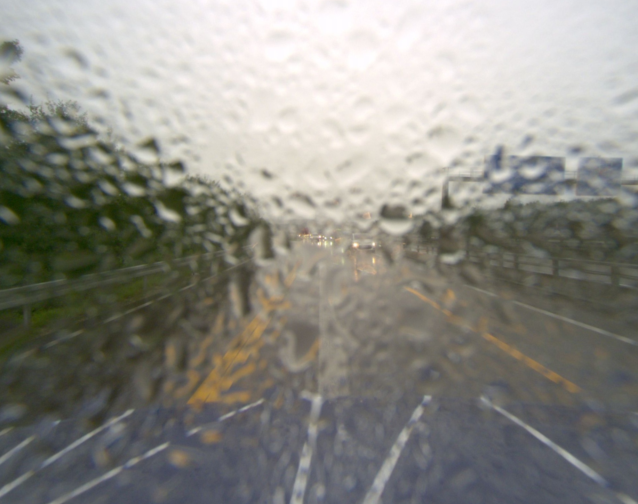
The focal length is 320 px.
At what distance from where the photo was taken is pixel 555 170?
3448cm

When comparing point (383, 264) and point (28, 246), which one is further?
point (383, 264)

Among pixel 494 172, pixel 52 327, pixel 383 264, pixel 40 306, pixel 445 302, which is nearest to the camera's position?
pixel 40 306

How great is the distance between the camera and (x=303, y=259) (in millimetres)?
20575

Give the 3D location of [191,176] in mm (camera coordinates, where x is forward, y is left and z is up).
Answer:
(25666, 10383, 6123)

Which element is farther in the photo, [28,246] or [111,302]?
[28,246]

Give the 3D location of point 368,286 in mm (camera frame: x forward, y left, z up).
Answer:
(10570, -1627, -1138)

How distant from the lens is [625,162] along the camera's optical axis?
34.3 metres

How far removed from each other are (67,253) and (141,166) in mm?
10218

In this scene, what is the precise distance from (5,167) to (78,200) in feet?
13.5

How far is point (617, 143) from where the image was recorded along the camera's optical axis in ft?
108

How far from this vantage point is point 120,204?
1418 cm

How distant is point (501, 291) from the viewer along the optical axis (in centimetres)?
927

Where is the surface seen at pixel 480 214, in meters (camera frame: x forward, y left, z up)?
(76.72, -39.35, 9.24)

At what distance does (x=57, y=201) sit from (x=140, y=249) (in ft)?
17.8

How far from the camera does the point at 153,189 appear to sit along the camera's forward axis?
18.4m

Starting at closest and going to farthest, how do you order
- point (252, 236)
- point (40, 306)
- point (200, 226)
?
point (40, 306)
point (200, 226)
point (252, 236)

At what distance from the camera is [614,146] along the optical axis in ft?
110

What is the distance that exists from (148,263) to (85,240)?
424 centimetres

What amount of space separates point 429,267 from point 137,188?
15.2 meters

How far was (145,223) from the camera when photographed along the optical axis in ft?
56.5

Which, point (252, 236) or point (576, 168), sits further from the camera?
point (252, 236)

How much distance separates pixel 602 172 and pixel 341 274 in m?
38.2
